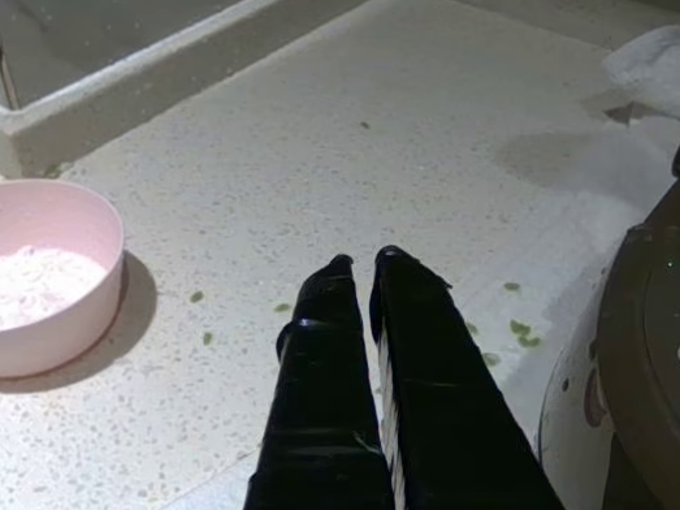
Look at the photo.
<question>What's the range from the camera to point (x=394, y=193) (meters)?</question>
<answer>The depth is 0.536 m.</answer>
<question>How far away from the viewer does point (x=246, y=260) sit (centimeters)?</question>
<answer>About 48.6 cm from the camera.</answer>
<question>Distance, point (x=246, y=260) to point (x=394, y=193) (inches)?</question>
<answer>It's about 4.3 in.</answer>
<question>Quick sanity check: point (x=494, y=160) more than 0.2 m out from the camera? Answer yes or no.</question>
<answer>yes</answer>
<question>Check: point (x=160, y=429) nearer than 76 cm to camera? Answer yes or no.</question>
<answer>yes</answer>
